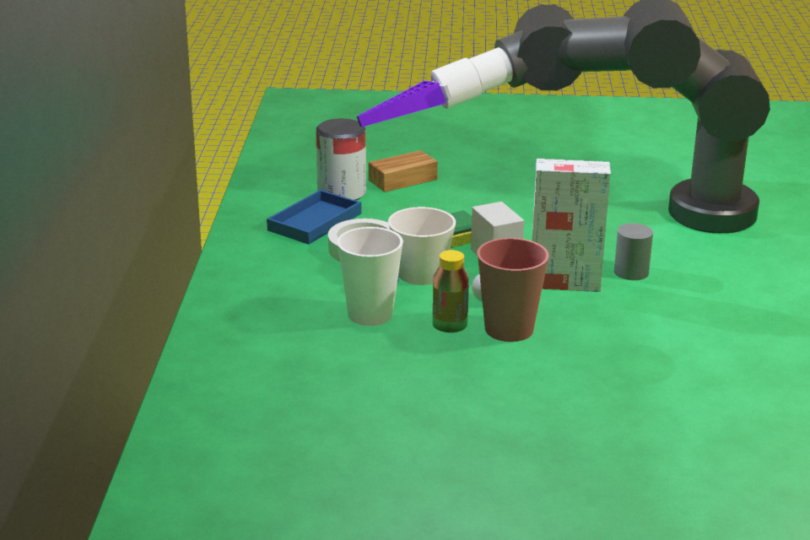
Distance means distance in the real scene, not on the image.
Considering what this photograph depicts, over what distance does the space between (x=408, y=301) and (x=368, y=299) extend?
9.5 cm

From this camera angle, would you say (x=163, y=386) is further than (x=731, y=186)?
No

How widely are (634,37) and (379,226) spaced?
1.437 ft

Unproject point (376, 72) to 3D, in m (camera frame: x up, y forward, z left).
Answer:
(0.711, 4.980, 0.102)

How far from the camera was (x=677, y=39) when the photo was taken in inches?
73.73

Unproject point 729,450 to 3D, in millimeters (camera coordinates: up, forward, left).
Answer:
(-199, 1520, -356)

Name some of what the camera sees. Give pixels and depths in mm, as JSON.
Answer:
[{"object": "cup", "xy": [422, 241], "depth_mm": 1809}, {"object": "can", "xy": [341, 158], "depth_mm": 2042}]

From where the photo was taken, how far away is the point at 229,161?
4.253 m

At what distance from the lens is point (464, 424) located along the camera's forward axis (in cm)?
156.1

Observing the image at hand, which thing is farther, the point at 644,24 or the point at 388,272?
the point at 644,24

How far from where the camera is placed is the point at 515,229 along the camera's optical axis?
1878 mm

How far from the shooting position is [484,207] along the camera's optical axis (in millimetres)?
1911

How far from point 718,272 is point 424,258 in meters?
0.408

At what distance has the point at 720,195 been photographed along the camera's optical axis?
1.997m

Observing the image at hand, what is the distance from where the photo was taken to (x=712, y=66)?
1915 mm

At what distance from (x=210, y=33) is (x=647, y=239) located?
148.52 inches

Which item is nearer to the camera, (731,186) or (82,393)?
(82,393)

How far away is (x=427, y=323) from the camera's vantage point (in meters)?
1.762
